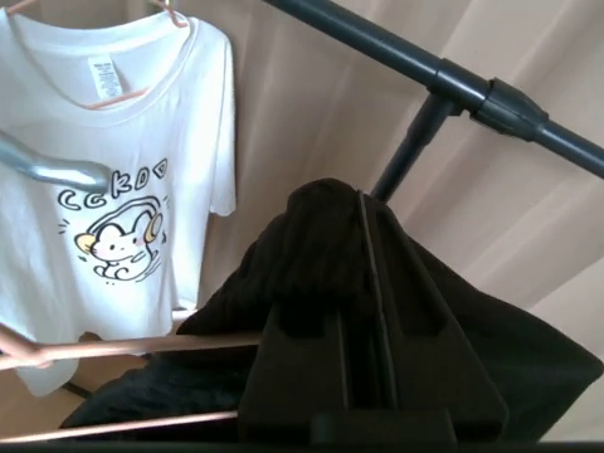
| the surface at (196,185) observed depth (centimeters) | 74.6 |
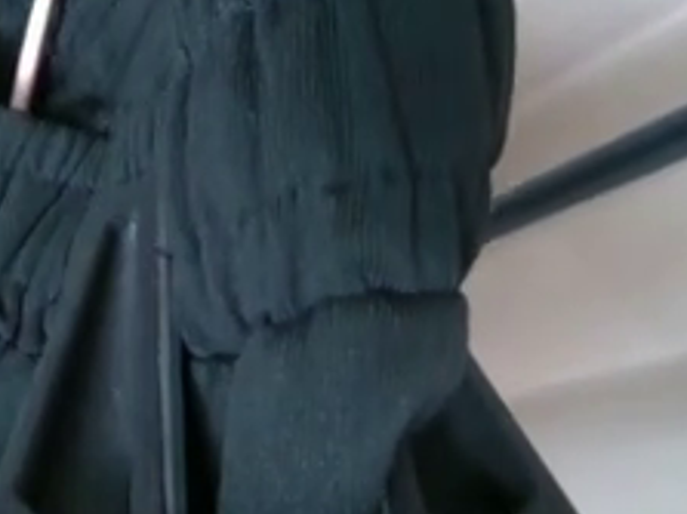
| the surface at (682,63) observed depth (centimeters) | 69.7 |
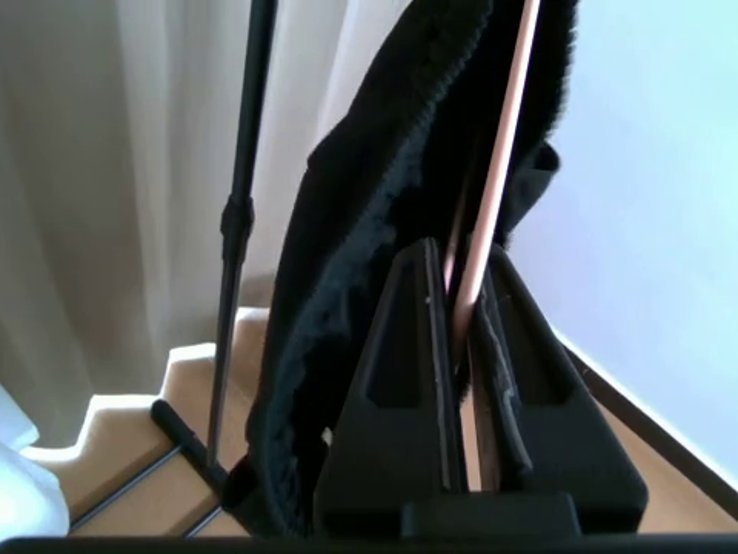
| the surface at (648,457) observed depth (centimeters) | 137.6 |
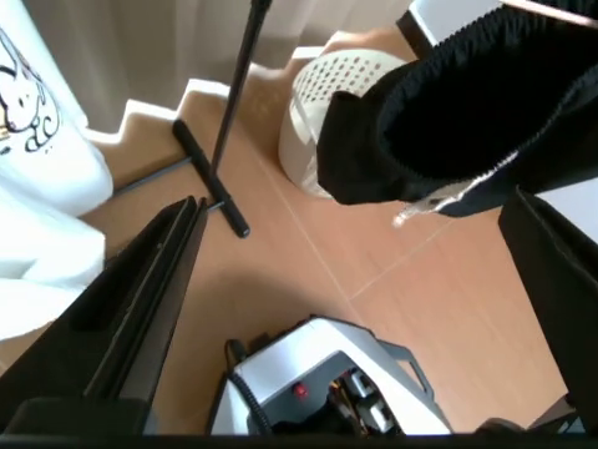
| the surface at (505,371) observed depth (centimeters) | 136.6 |
